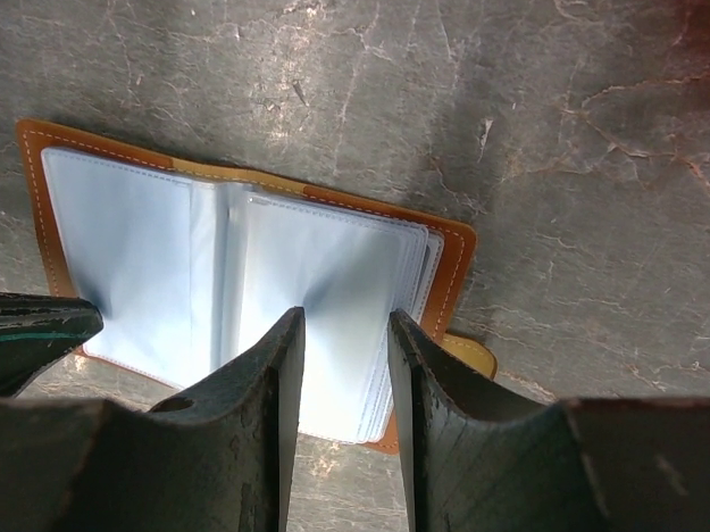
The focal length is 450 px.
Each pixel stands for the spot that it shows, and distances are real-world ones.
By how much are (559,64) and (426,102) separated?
3.6 cm

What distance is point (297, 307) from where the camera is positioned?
148 millimetres

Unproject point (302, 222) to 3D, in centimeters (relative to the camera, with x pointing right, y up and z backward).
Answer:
(-1.7, 1.4, -14.7)

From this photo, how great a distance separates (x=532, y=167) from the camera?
0.132m

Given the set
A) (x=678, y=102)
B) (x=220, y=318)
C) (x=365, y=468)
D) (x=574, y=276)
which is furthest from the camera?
(x=365, y=468)

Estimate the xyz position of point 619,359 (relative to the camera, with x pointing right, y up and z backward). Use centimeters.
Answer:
(9.2, -3.2, -15.3)

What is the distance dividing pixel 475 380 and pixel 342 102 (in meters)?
0.089

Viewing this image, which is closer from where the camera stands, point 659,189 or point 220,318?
point 659,189

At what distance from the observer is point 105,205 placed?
6.09 inches

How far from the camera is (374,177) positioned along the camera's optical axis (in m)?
0.141

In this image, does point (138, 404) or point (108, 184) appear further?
point (138, 404)

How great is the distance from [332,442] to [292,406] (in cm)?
9.1

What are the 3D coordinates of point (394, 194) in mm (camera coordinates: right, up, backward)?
(13, 23, -143)

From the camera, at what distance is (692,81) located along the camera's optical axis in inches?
4.54

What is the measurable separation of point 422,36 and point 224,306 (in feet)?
0.368

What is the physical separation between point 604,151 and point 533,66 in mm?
32

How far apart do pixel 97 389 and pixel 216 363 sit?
0.076 meters

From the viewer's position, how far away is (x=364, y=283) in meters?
0.152

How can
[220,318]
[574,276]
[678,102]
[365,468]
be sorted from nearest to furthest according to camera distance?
[678,102]
[574,276]
[220,318]
[365,468]

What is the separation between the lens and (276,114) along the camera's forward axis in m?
0.138

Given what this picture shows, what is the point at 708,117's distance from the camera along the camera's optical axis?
118 millimetres

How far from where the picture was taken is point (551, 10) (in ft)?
0.374

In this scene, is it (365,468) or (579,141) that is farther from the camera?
(365,468)
